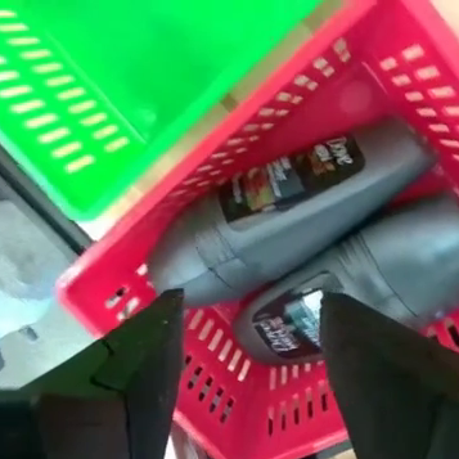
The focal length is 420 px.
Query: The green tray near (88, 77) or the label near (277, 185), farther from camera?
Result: The green tray lies farther out.
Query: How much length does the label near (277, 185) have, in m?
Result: It measures roughly 0.049 meters.
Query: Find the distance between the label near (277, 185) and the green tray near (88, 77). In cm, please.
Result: About 10.1 centimeters.
